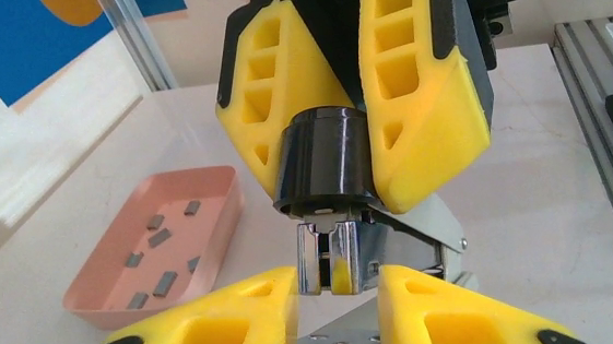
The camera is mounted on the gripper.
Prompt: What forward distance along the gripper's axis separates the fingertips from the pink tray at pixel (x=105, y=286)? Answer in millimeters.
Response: 252 mm

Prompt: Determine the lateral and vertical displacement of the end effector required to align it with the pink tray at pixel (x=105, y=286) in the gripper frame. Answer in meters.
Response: left by 0.235 m and down by 0.260 m

